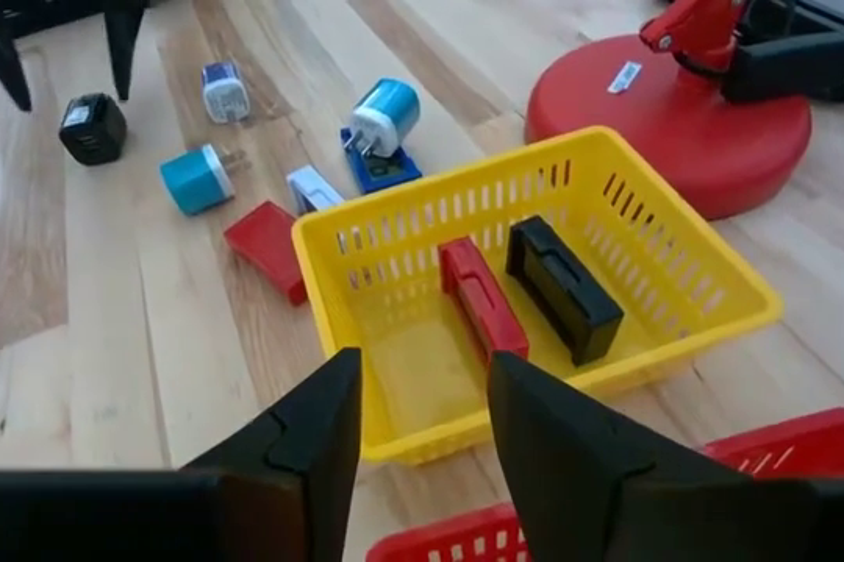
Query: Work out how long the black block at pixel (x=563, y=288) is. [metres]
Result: About 0.067 metres, I think.
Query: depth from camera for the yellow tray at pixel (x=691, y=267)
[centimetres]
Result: 20.0 centimetres from the camera.
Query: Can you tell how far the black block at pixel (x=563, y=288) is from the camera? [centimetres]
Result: About 21.1 centimetres.
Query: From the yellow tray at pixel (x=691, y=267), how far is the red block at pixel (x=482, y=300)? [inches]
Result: It comes to 3.3 inches.
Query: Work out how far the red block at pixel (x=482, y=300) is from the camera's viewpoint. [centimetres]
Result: Looks like 21.1 centimetres.
